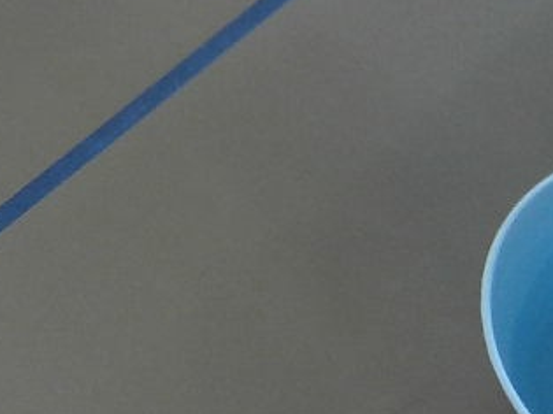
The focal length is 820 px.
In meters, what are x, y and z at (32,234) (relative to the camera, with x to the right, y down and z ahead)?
(-0.093, 0.010, 0.311)

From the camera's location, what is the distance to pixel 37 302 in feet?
0.986

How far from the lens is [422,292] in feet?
0.891

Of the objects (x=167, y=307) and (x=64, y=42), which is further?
(x=64, y=42)

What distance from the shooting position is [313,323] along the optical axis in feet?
0.905

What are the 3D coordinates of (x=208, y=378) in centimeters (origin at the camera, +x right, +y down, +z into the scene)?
(-2.3, 5.7, 27.7)

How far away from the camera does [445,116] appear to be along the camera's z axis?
292mm

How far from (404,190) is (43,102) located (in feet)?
0.502

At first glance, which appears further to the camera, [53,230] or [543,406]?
[53,230]

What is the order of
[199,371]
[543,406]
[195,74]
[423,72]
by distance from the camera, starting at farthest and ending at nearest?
[195,74] → [423,72] → [199,371] → [543,406]

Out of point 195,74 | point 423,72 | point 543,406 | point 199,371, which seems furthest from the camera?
point 195,74

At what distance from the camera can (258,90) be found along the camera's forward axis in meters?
0.313

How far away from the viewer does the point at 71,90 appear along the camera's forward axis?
13.07 inches

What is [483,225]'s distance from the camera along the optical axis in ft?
0.903

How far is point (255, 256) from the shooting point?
289 millimetres

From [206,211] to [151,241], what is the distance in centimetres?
2.3

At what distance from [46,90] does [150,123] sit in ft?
0.168

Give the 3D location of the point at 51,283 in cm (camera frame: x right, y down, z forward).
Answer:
(-8.3, 2.8, 30.2)

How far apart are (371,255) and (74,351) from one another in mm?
110

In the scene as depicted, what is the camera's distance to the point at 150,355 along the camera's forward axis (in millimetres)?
284

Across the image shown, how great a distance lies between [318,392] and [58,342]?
9.6cm

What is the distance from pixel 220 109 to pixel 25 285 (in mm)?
99

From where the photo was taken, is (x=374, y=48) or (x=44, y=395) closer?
(x=44, y=395)
